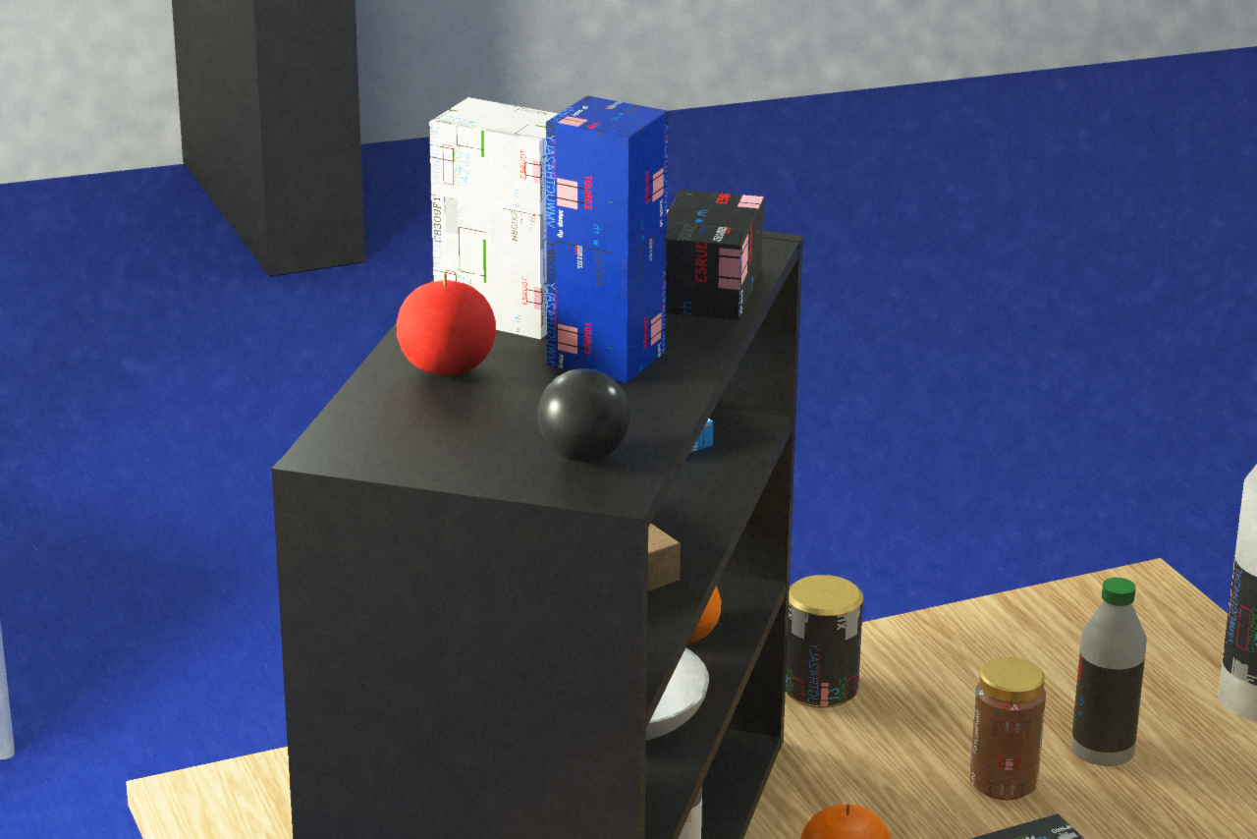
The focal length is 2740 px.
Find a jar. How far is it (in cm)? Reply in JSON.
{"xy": [1008, 728], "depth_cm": 246.4}
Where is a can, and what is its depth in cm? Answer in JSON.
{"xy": [824, 641], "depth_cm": 260.5}
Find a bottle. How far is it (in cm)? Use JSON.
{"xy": [1110, 679], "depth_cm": 251.5}
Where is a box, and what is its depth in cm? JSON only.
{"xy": [712, 252], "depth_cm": 217.9}
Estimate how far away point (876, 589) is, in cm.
404.5
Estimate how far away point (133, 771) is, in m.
3.603
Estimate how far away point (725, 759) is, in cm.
253.6
